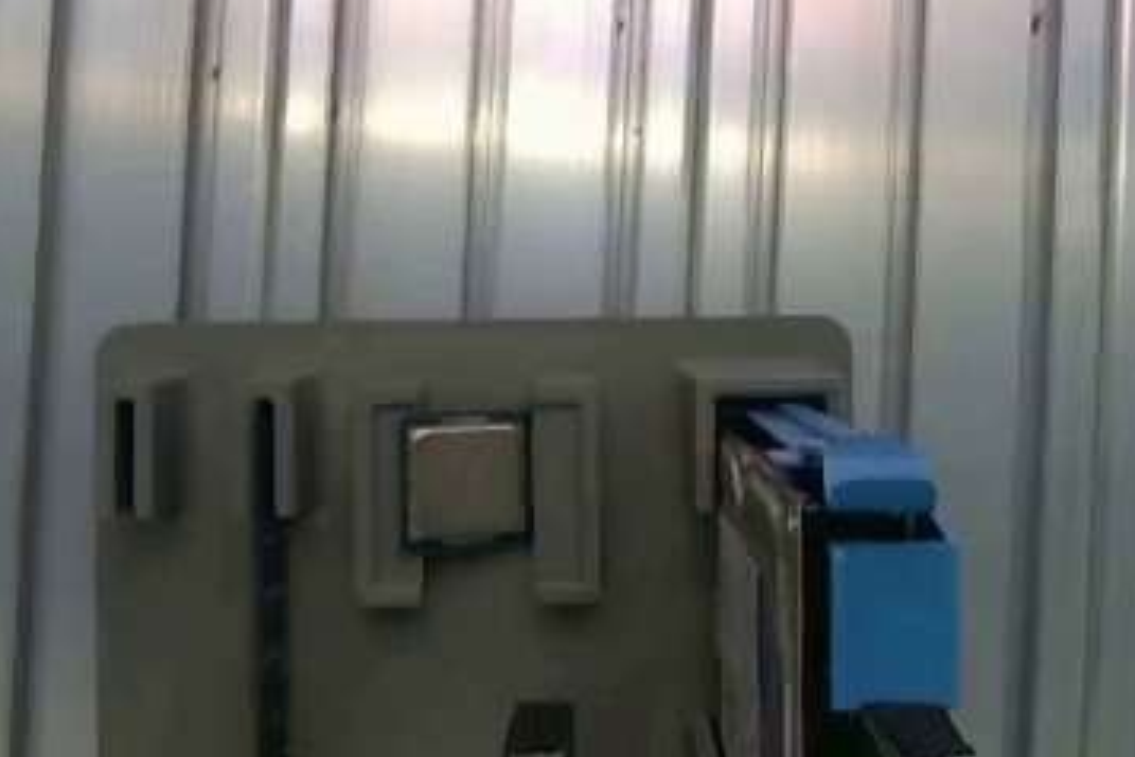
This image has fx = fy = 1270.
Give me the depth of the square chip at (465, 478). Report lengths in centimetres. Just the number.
33.6
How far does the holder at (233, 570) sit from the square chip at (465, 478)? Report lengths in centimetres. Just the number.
6.9
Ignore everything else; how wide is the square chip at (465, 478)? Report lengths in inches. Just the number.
1.3
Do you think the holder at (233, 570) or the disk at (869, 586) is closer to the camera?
disk
